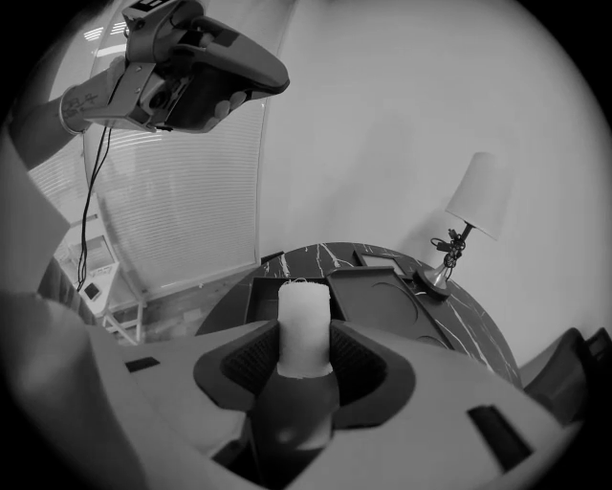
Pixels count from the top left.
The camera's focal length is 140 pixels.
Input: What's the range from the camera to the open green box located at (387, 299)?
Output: Looks like 198 mm.
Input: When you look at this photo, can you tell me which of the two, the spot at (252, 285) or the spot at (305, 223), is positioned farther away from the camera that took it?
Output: The spot at (305, 223) is farther.
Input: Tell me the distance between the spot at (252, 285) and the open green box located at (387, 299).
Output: Around 201 mm, point to point.
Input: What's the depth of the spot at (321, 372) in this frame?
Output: About 94 mm.
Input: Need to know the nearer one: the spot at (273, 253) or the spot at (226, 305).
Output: The spot at (226, 305) is closer.
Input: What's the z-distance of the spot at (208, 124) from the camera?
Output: 102 mm or so.
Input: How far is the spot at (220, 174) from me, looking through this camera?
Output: Roughly 723 mm from the viewpoint.
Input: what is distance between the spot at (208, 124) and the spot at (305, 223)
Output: Roughly 1053 mm in a straight line.
